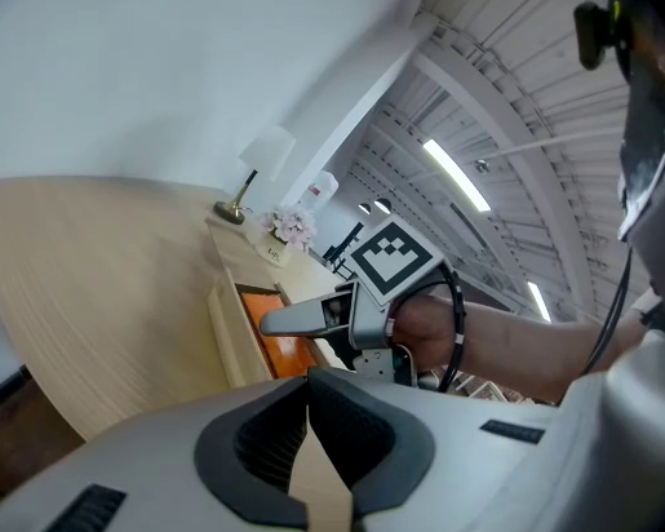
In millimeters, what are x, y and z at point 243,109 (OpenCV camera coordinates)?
(-349, -665, 639)

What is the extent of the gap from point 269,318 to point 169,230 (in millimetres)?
374

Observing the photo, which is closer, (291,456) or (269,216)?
(291,456)

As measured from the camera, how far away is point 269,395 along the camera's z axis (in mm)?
74

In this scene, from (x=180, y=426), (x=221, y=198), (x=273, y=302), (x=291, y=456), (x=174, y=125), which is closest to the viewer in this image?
(x=180, y=426)

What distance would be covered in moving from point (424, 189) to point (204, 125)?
4557 mm

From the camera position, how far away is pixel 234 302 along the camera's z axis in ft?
0.761

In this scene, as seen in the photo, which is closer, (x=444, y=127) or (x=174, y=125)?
(x=174, y=125)

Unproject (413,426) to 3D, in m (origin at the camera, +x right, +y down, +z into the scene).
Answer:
(0.028, 0.052, 0.051)

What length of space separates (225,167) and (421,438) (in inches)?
43.09

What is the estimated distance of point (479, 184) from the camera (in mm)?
2649

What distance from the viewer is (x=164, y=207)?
15.98 inches

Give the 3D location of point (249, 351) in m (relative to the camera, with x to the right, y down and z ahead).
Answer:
(-0.090, 0.096, 0.192)

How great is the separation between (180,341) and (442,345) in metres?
0.301

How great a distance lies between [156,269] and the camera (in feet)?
0.832

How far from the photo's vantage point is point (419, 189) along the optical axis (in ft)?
14.093

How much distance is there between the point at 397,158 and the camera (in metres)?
3.905

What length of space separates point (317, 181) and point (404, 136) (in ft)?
7.167

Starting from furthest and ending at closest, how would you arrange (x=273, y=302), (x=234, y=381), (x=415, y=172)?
(x=415, y=172) > (x=273, y=302) > (x=234, y=381)

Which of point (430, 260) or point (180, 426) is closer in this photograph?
point (180, 426)

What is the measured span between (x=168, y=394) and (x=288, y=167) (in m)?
1.314

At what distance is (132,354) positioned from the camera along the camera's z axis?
137 millimetres

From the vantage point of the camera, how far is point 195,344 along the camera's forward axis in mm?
212
